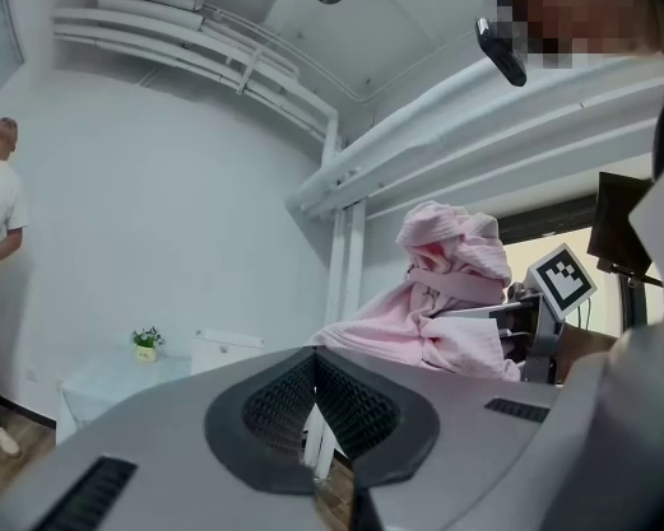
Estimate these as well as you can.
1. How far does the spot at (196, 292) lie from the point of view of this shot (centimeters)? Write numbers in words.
Seventy-seven centimetres.
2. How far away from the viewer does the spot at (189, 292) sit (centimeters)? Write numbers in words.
Seventy-five centimetres.
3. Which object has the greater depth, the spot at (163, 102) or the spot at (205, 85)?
The spot at (205, 85).
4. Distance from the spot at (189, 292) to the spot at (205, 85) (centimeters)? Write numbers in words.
One hundred twenty-four centimetres.
